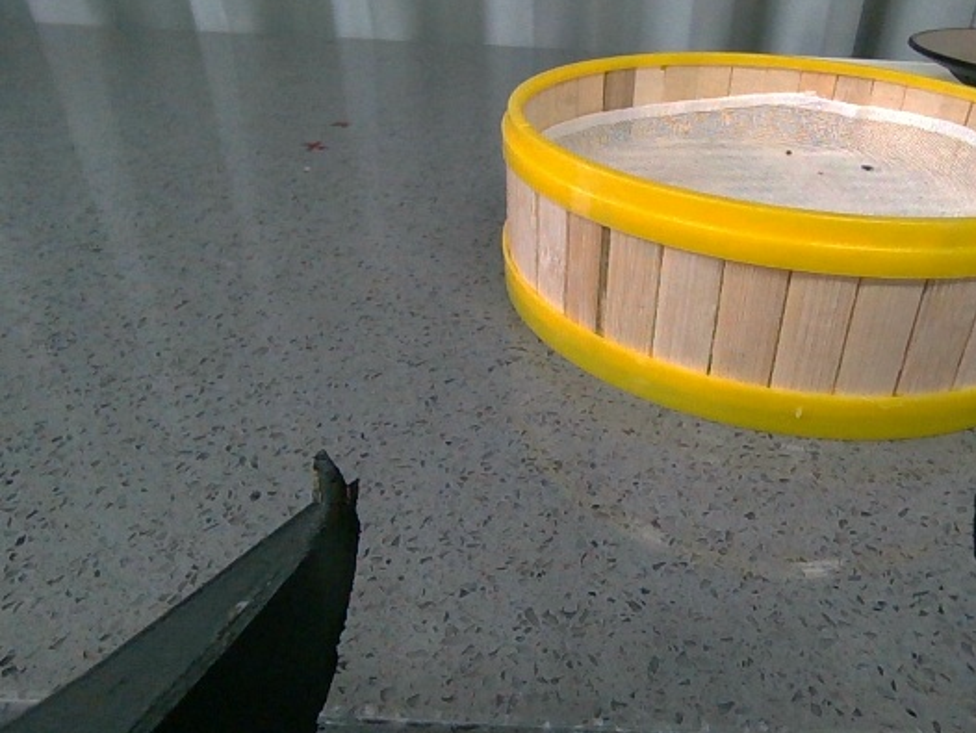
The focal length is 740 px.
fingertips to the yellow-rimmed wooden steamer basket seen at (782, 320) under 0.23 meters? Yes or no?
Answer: yes
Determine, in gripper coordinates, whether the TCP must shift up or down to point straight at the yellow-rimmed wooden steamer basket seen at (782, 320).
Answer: down
